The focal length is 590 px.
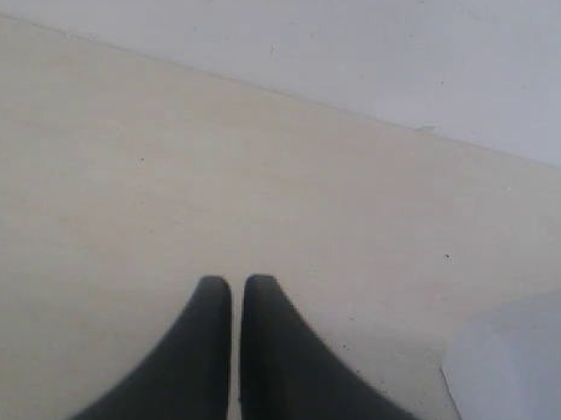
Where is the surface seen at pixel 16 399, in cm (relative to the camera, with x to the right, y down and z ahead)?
(-12.8, 9.2, 28.5)

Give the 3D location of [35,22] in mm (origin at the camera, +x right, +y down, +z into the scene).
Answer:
(-266, -204, 623)

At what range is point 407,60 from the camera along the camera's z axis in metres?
0.70

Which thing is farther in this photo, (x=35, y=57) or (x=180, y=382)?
(x=35, y=57)

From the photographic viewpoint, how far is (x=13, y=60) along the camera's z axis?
545 mm

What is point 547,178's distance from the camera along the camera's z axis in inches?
30.25

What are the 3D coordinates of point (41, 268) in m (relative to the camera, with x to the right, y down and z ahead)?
(-0.146, 0.036, 0.355)

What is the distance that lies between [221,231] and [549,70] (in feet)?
1.60

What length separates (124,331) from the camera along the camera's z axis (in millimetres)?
339

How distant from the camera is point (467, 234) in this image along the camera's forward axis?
0.58m

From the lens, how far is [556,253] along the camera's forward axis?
0.61 metres

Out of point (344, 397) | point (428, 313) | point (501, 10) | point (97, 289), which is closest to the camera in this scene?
point (344, 397)

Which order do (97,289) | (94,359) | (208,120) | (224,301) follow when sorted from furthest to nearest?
(208,120)
(97,289)
(94,359)
(224,301)

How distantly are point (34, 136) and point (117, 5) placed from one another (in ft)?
0.75

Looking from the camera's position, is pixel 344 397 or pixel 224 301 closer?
pixel 344 397

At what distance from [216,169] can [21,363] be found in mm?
255

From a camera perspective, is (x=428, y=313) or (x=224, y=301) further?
(x=428, y=313)

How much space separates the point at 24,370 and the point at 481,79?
610 mm

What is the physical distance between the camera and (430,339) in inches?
17.04

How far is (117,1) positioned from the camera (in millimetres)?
619

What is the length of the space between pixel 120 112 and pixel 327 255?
23.4 cm

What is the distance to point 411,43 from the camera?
68.4 cm

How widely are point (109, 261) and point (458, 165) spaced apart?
0.47m
